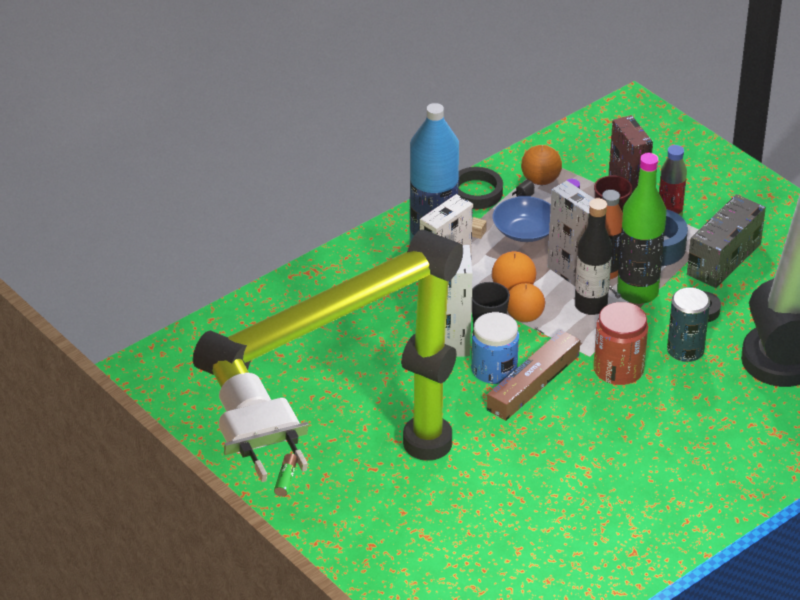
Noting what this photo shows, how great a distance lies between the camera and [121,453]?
357.7 centimetres

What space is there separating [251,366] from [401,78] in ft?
7.563

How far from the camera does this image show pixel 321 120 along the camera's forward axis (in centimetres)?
628.9

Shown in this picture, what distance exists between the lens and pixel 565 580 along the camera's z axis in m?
3.872

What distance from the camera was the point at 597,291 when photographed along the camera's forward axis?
4315 mm

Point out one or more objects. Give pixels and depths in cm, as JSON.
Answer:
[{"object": "box", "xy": [533, 375], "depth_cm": 417.4}, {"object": "bowl", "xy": [523, 218], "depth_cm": 455.0}]

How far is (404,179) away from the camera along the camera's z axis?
6105 mm

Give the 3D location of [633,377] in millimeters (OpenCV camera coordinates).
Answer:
(403, 134, 4202)

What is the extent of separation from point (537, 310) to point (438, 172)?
0.996 feet

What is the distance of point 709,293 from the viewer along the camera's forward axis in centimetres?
436.8

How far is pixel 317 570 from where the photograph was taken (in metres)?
3.258

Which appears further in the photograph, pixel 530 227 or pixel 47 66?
pixel 47 66

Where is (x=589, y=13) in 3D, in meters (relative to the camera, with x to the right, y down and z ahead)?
(0.519, -0.784, 6.657)

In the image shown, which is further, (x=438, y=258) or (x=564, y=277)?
(x=564, y=277)

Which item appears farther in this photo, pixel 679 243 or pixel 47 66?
pixel 47 66

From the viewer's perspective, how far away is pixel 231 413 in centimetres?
366.4

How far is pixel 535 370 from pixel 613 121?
570 millimetres

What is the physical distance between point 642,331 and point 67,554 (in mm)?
1039
